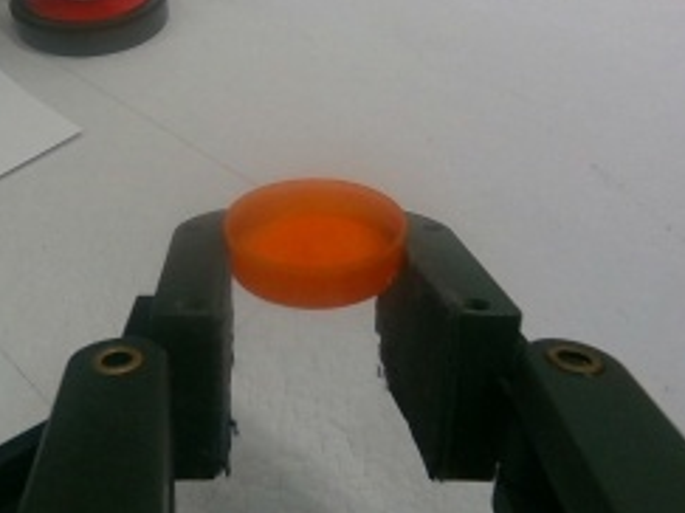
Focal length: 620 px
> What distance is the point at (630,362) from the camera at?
The point at (630,362) is at a depth of 16.9 cm.
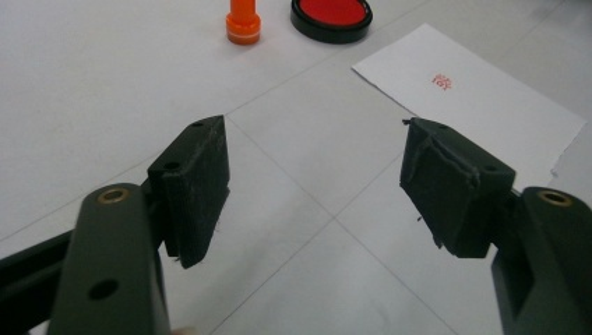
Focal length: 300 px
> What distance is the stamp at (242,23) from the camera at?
The stamp at (242,23) is at a depth of 21.8 cm.
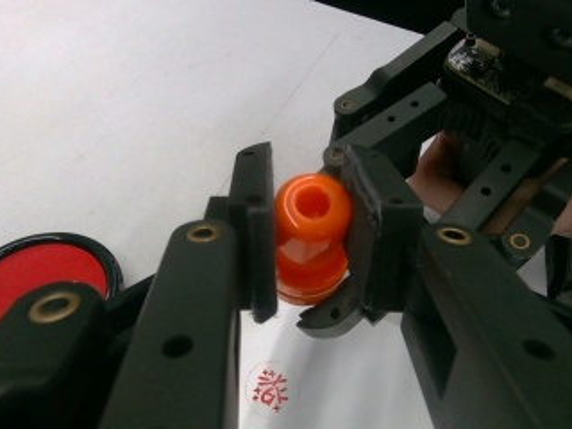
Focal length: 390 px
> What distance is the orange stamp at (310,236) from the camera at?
The orange stamp at (310,236) is at a depth of 9.5 cm.
